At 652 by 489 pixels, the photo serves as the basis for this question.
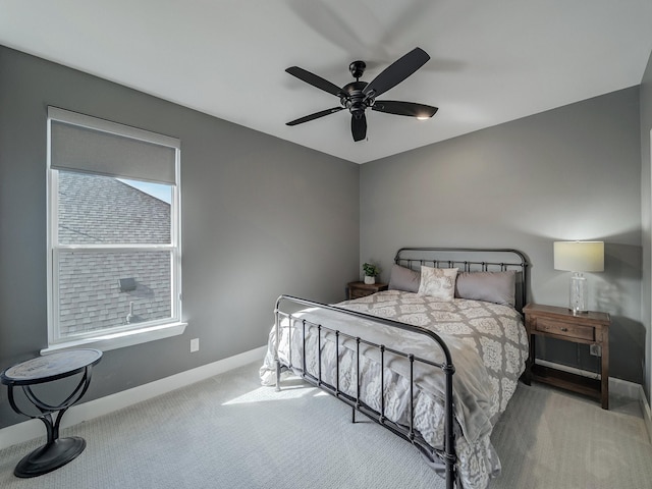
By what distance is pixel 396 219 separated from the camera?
4.27 metres

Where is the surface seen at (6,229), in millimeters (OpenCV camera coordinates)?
(-2158, -100, 1906)

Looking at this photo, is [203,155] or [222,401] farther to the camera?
[203,155]

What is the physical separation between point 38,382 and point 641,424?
406 cm

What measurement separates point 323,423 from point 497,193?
3.06m

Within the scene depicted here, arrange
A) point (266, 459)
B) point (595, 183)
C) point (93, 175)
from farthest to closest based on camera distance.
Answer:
point (595, 183)
point (93, 175)
point (266, 459)

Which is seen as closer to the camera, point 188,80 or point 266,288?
point 188,80

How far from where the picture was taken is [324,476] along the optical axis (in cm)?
167

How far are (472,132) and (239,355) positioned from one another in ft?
12.5

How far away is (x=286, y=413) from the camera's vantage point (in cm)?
227

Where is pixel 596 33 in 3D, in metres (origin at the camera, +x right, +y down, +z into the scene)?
(1.76, -1.38, 1.84)

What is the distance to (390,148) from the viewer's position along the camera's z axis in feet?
13.2

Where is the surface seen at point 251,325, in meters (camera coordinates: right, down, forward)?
(-0.87, 0.94, 3.27)

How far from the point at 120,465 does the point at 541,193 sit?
425 cm

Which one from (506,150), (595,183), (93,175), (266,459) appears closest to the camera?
(266,459)

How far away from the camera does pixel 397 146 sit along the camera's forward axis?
3934mm

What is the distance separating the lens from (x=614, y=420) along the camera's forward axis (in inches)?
84.5

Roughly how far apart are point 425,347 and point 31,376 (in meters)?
2.36

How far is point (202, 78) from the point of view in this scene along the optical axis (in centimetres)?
233

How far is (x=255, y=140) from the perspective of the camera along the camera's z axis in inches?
131

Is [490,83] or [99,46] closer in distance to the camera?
[99,46]

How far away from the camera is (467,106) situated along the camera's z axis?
2807 millimetres

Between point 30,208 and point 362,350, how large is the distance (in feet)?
8.28
